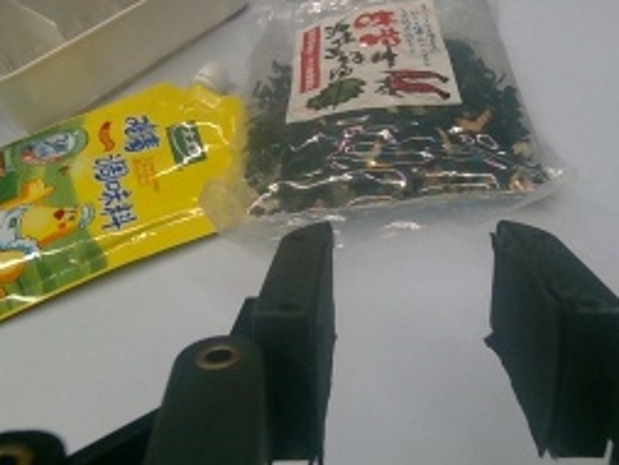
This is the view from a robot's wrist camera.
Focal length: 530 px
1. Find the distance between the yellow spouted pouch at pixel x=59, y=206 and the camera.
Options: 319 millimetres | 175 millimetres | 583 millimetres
319 millimetres
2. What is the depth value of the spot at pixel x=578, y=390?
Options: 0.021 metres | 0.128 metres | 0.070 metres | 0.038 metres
0.070 metres
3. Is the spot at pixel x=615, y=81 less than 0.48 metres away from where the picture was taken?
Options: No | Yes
Yes
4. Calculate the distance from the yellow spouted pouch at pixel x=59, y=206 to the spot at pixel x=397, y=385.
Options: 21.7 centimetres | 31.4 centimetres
21.7 centimetres
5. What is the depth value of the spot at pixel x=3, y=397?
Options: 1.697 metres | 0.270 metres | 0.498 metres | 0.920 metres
0.270 metres
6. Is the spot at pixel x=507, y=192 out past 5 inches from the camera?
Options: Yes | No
Yes
